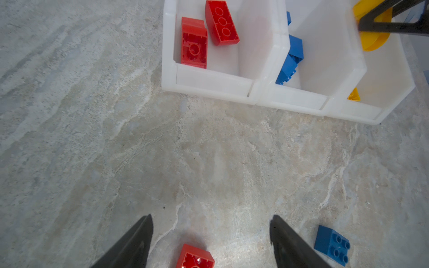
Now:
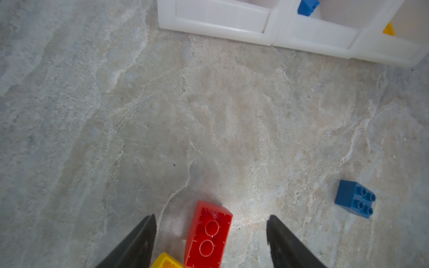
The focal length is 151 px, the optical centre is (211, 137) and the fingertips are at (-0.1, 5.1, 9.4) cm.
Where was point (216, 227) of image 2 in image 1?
out of view
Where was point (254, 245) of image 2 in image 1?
out of view
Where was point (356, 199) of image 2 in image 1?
[332, 246]
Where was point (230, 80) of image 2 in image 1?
[220, 130]
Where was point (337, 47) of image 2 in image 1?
[310, 108]
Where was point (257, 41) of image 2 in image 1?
[243, 101]
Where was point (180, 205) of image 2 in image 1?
[166, 248]
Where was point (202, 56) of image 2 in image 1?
[196, 109]
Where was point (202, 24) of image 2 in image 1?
[197, 89]
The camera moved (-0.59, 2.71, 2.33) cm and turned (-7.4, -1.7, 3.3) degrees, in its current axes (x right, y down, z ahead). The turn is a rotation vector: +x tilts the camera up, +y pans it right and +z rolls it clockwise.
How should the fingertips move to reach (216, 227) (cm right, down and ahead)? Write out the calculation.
Match in image 1: out of view, so can't triangulate
Estimated depth ≈ 13.8 cm
Right of the camera ≈ 0.5 cm
Down from the camera ≈ 7.7 cm
From the fingertips = (right, down, depth) - fingertips = (0.5, 7.7, 13.8) - (-0.1, 5.1, 9.4) = (0.6, 2.6, 4.4) cm
Would closing now pinch that exact spot? no
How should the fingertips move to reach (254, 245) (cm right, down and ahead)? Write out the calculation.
Match in image 1: out of view, so can't triangulate
Estimated depth ≈ 16.7 cm
Right of the camera ≈ 4.8 cm
Down from the camera ≈ 11.2 cm
From the fingertips = (right, down, depth) - fingertips = (4.8, 11.2, 16.7) - (-0.1, 5.1, 9.4) = (4.9, 6.1, 7.3) cm
Would closing now pinch that exact spot? no
